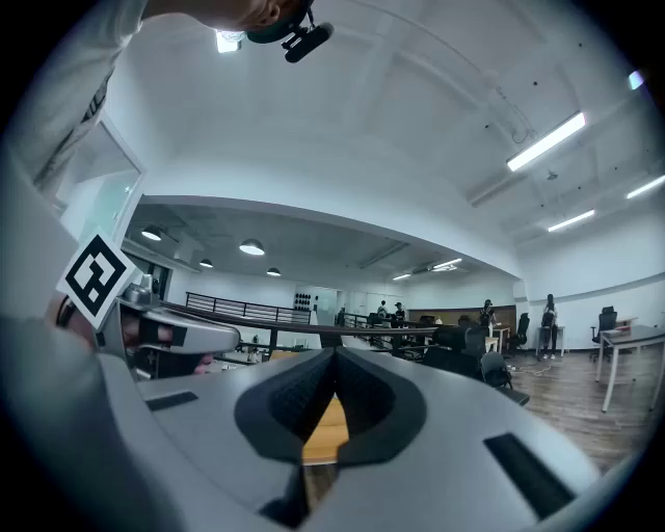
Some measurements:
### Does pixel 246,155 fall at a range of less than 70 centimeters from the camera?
No

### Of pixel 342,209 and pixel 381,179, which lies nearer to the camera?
pixel 342,209

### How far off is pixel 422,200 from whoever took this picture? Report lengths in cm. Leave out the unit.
216

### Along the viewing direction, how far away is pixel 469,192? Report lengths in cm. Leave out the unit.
244

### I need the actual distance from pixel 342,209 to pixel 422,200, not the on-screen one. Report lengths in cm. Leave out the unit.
142

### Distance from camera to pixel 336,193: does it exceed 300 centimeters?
No

